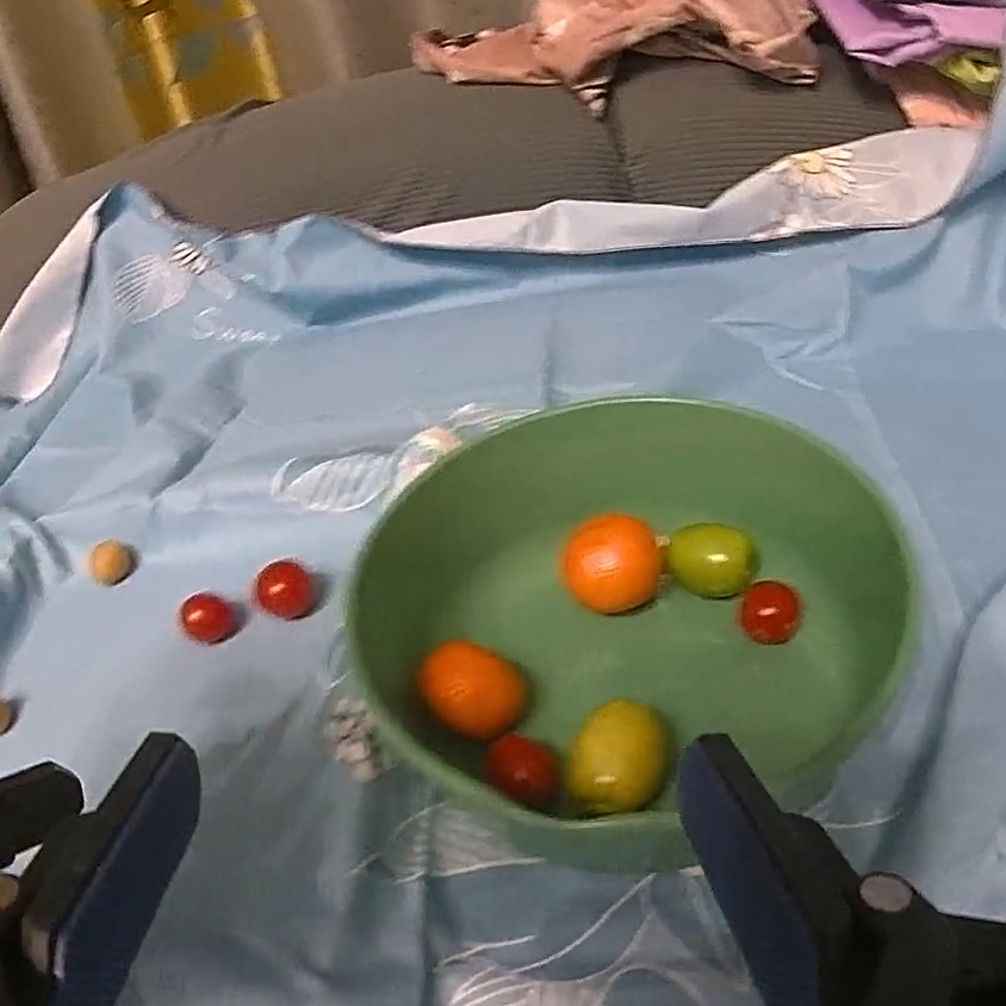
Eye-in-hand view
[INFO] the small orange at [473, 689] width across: 4.3 cm
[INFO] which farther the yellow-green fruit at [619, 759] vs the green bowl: The green bowl
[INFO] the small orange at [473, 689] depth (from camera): 27.2 cm
